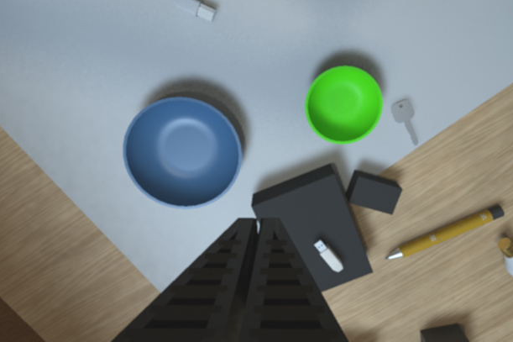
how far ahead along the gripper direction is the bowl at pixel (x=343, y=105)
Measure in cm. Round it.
31 centimeters.
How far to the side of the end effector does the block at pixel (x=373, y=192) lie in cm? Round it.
Right 9 centimeters.
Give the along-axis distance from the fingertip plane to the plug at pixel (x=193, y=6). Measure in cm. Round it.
31 centimeters.
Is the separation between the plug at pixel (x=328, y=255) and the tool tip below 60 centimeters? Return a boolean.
True
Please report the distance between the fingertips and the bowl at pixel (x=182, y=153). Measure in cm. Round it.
34 centimeters.
